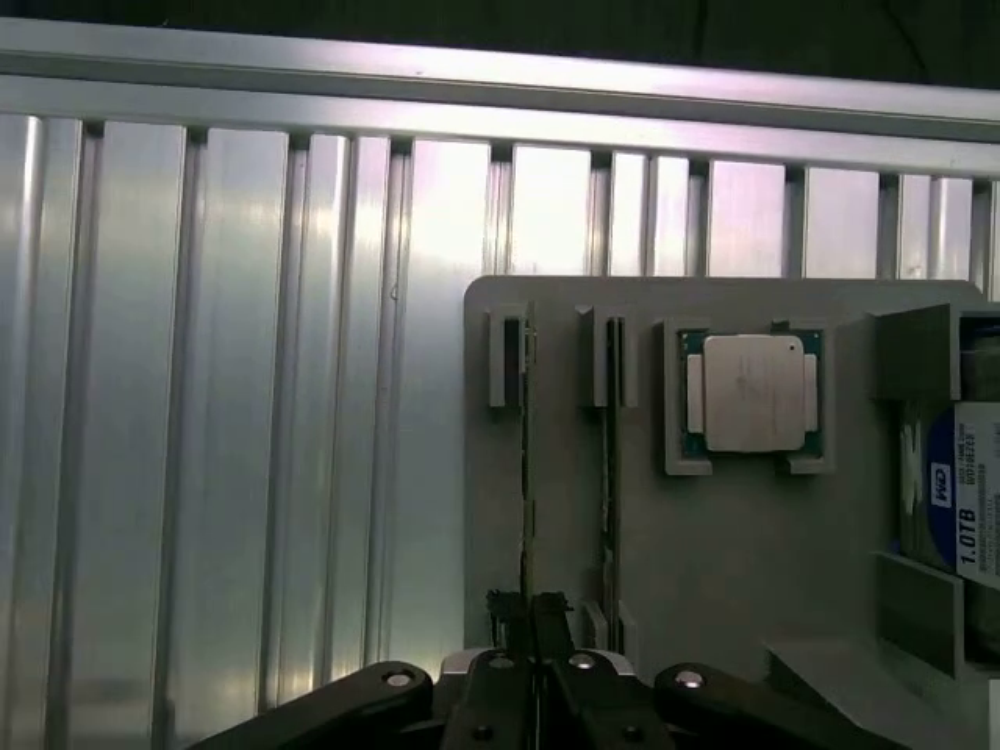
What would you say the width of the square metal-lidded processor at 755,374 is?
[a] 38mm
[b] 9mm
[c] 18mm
a
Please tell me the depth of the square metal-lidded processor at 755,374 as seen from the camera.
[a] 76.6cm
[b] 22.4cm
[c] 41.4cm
b
